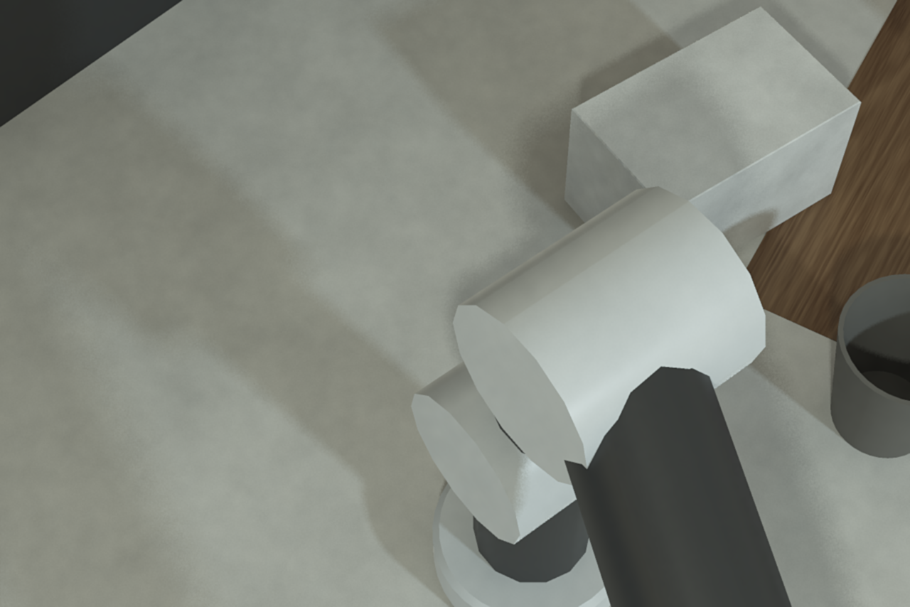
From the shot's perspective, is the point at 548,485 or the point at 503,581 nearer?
the point at 548,485

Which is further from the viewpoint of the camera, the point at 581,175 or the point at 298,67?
the point at 298,67

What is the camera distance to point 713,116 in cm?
95.5

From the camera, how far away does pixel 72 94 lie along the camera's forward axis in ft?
3.61

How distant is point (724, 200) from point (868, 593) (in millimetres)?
252

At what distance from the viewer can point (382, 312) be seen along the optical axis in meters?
1.00

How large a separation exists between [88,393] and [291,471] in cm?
14.4

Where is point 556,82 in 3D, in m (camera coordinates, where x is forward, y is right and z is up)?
(1.101, 0.073, 0.160)

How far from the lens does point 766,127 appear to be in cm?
95.0

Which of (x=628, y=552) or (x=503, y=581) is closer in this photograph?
(x=628, y=552)

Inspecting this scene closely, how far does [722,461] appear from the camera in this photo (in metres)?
0.59

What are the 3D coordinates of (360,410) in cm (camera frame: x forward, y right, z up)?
(96.2, -6.0, -6.8)

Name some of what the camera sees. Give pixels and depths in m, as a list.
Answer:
- box (717, 131): 0.949 m

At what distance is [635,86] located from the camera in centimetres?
96.9

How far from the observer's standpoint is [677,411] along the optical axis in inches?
23.21

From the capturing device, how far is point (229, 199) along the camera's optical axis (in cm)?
105.0

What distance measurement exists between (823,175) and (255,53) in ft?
1.37

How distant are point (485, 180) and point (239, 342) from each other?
207 millimetres
